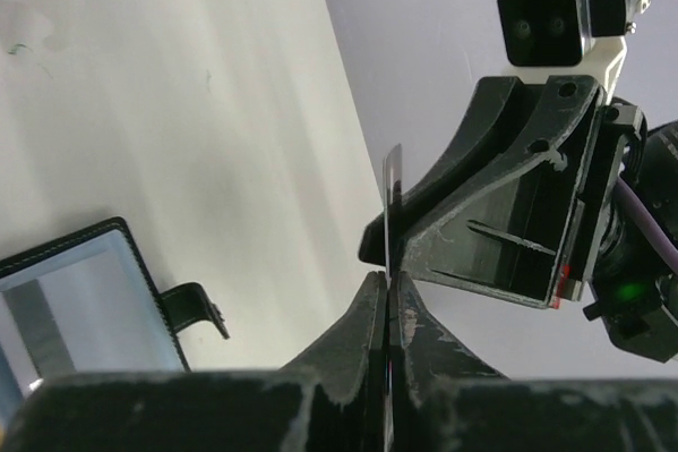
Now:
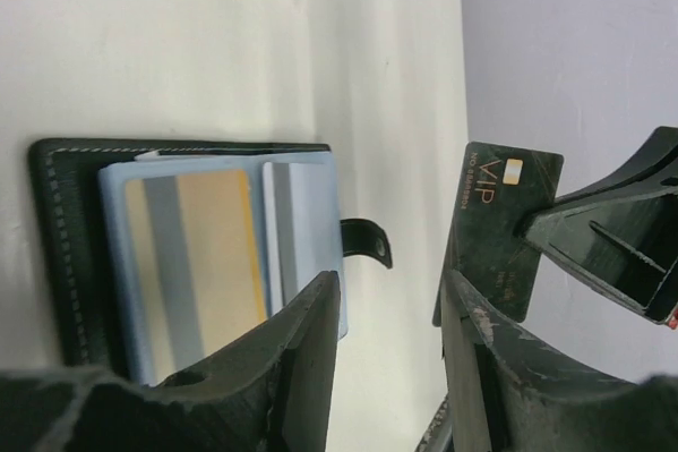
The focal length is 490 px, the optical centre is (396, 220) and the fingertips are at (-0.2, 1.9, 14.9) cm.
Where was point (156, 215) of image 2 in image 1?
out of view
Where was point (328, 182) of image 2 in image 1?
[121, 267]
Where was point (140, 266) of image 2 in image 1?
out of view
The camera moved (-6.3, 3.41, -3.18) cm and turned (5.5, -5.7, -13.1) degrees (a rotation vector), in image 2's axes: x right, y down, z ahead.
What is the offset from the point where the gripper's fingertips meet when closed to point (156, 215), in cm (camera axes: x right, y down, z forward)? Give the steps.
Same point in image 1: out of view, so can't triangulate
Depth: about 13.6 cm
Right of the camera = (x - centre x) * depth / focal length = (156 - 396) * 13.6 / 490 = -6.7 cm
Down from the camera = (y - centre y) * depth / focal length = (215 - 220) * 13.6 / 490 = -0.1 cm
Offset = (right, down, depth) - fingertips = (-6.7, -0.1, 13.6) - (-0.2, 1.9, 14.9) = (-6.5, -2.0, -1.3) cm
Is that point where the fingertips would close? no
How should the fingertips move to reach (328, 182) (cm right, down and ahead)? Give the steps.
Same point in image 1: (121, 267)
Lens distortion: small
Without the rotation = (121, 267) rotated by (-5.5, 5.7, 13.1) degrees = (171, 255)
Shift in x = 171 - 328 = -157 px
Pixels from centre = 171 - 396 = -225 px
Depth = (focal length * move right - pixels from centre * move ahead) / shift = (490 * (-6.3) - (-225) * (-3.18)) / (-157) = (-3087 - 715.5) / (-157) = -3802.5 / (-157) = 24.2 cm
Right of the camera = (x - centre x) * depth / focal length = (328 - 396) * 24.2 / 490 = -3.4 cm
Down from the camera = (y - centre y) * depth / focal length = (182 - 220) * 24.2 / 490 = -1.9 cm
Offset = (right, down, depth) - fingertips = (-3.4, -1.9, 24.2) - (-0.2, 1.9, 14.9) = (-3.2, -3.8, 9.3) cm
Is that point where the fingertips would close? no
